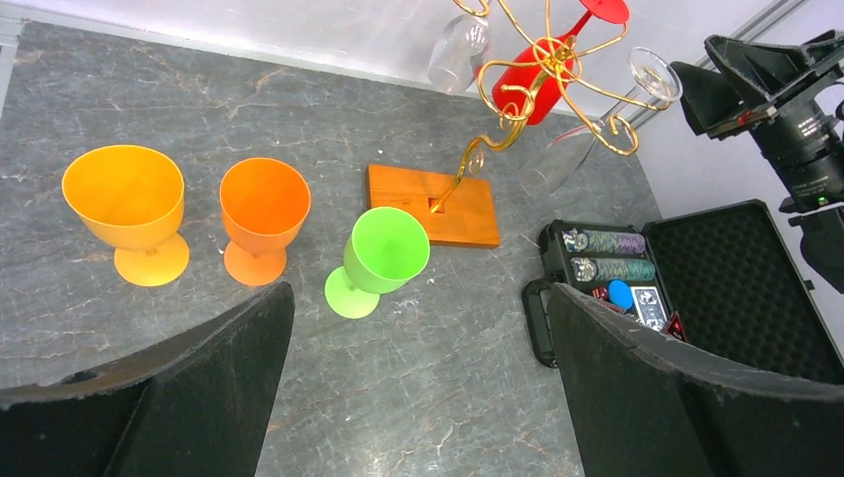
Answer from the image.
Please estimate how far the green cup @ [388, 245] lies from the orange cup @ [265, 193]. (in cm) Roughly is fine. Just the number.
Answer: 14
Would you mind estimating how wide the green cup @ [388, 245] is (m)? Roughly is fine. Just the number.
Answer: 0.07
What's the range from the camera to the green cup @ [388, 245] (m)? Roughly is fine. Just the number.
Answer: 0.49
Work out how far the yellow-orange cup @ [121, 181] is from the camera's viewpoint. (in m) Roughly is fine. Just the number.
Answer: 0.40
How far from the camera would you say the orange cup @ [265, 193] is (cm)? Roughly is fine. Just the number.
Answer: 45
